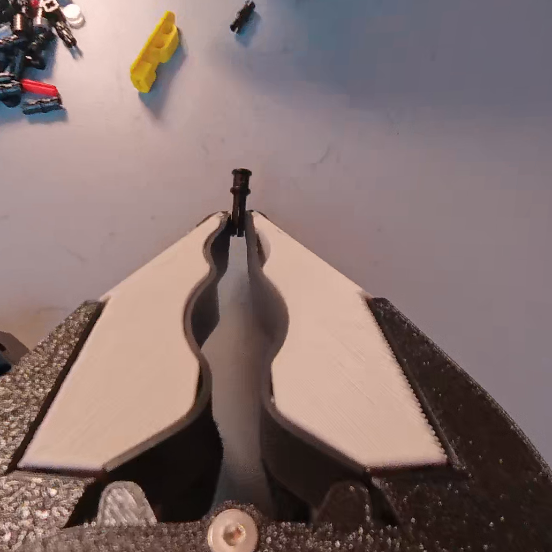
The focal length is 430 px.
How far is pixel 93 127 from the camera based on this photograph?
175 millimetres

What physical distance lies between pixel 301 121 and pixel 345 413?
0.136m

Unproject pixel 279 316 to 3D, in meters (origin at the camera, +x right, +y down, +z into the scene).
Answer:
(0.000, 0.009, 0.099)

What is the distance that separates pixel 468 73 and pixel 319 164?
0.250ft

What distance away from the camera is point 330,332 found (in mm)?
90

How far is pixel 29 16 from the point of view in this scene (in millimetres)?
179

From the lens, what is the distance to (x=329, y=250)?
166 mm

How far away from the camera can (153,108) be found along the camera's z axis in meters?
0.178

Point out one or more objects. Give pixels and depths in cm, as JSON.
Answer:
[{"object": "thin black pin", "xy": [240, 199], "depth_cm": 14.9}, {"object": "short pin", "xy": [243, 22], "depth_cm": 18.4}, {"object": "yellow beam", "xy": [156, 50], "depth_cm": 17.5}]

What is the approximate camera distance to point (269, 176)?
0.564 feet

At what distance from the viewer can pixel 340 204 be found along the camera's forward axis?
0.557 feet

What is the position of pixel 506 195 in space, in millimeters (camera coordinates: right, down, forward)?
(88, -32, 173)

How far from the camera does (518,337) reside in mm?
160
